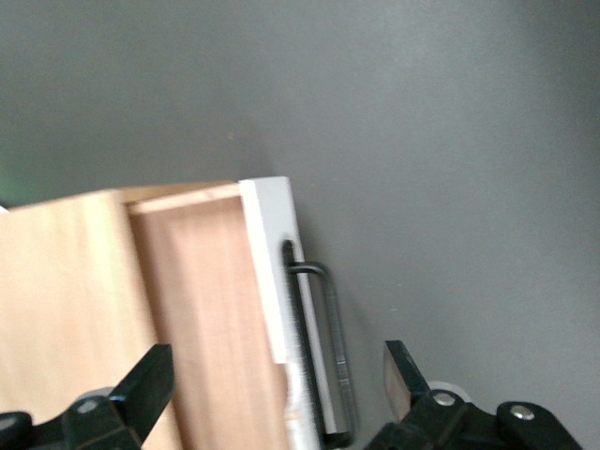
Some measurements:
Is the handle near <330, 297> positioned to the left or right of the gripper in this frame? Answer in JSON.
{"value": "right"}

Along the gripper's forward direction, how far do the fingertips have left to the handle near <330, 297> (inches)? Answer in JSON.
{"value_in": 5.5}

